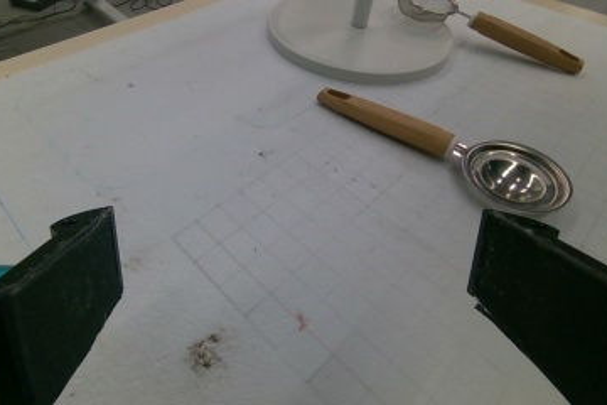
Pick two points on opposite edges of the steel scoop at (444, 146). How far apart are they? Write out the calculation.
True size ≈ 20.0 cm
Opposite edges: (320, 95), (569, 199)
Apparent size = √((569 - 320)² + (199 - 95)²) = 270 px
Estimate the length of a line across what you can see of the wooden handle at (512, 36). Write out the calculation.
True size ≈ 11.9 cm
Opposite edges: (473, 18), (580, 68)
Apparent size = √((580 - 473)² + (68 - 18)²) = 118 px
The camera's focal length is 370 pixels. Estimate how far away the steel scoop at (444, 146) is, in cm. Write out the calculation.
Distance from the camera = focal length · true size / apparent size = 370 · 20.0 / 270 = 27.4 cm
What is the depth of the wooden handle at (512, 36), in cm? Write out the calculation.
Distance from the camera = focal length · true size / apparent size = 370 · 11.9 / 118 = 37.3 cm
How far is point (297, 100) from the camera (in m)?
0.34
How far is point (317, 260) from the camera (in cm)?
23.1
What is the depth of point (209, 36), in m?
0.41
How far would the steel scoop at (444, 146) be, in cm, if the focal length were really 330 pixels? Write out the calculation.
Distance from the camera = focal length · true size / apparent size = 330 · 20.0 / 270 = 24.4 cm
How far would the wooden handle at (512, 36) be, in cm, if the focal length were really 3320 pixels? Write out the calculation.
Distance from the camera = focal length · true size / apparent size = 3320 · 11.9 / 118 = 334.8 cm
